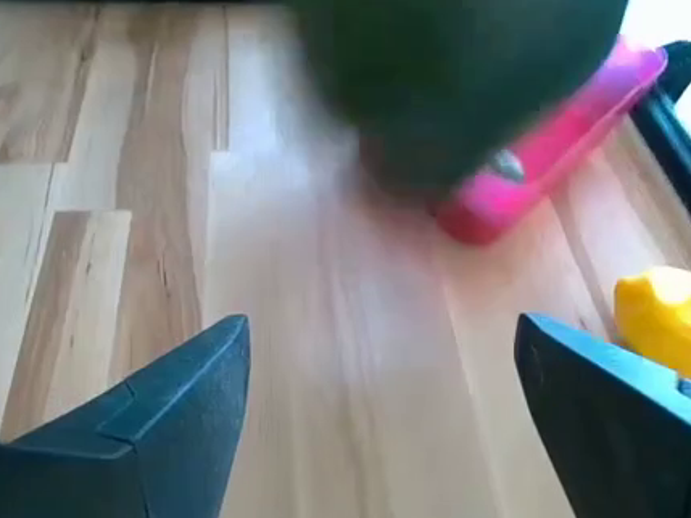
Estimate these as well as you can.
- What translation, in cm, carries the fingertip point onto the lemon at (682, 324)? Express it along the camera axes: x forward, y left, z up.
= (14.2, -15.3, -1.8)
